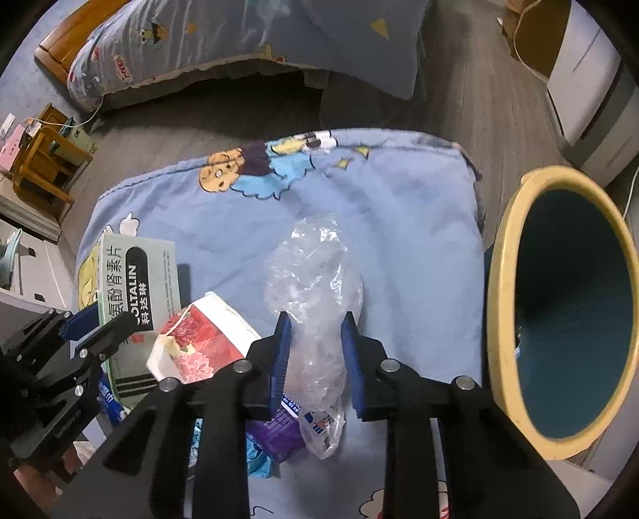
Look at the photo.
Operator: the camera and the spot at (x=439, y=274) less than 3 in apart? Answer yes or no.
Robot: No
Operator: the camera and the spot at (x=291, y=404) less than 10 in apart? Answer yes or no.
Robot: Yes
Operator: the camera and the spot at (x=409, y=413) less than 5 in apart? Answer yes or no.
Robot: Yes
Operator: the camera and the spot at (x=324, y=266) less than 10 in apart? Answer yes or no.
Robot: Yes
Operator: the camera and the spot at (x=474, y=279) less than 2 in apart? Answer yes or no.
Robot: No
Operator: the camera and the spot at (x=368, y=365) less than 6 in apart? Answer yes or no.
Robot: Yes
